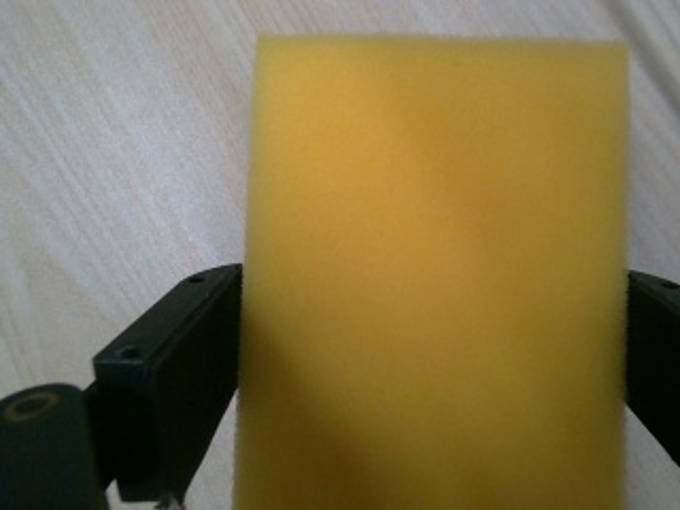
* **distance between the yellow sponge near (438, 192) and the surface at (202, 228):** 6.5 cm
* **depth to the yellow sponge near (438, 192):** 7.9 cm
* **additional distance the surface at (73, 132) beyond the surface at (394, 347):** 4.4 cm
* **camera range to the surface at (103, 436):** 6.4 cm
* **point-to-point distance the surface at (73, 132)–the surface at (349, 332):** 9.3 cm
